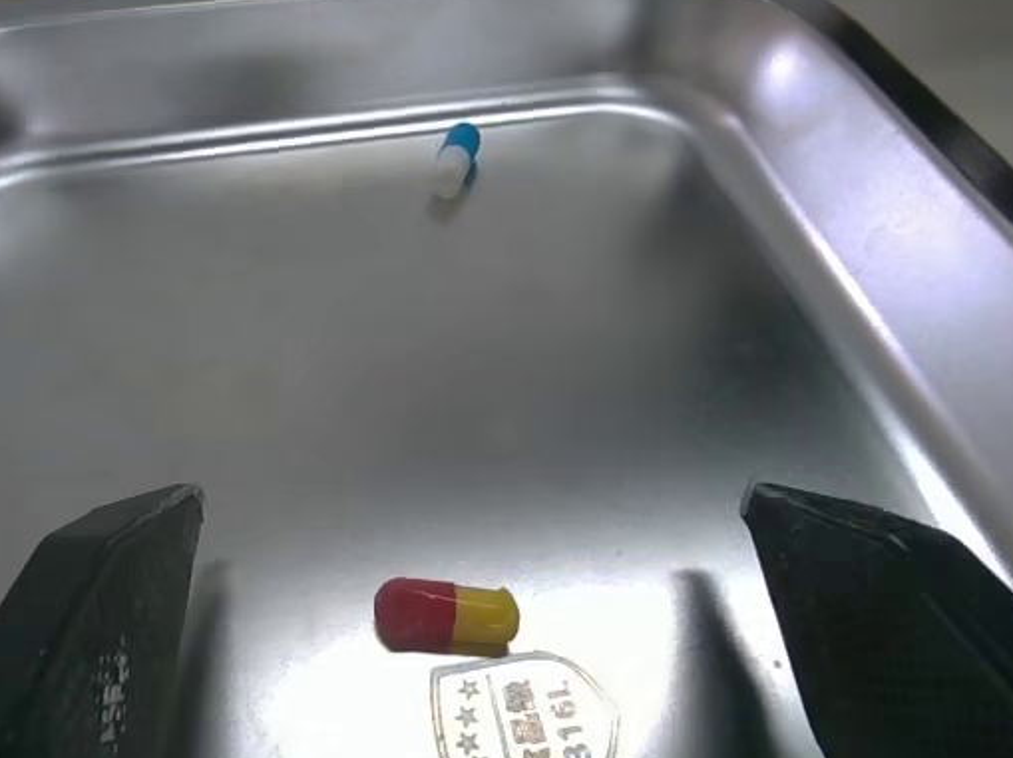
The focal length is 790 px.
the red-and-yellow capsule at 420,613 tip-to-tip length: 2 cm.
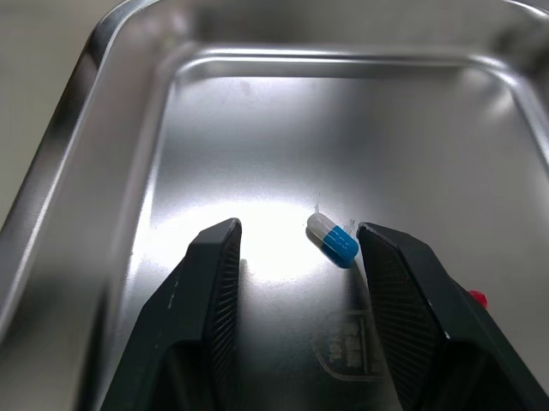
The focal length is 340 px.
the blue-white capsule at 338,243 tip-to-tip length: 2 cm.
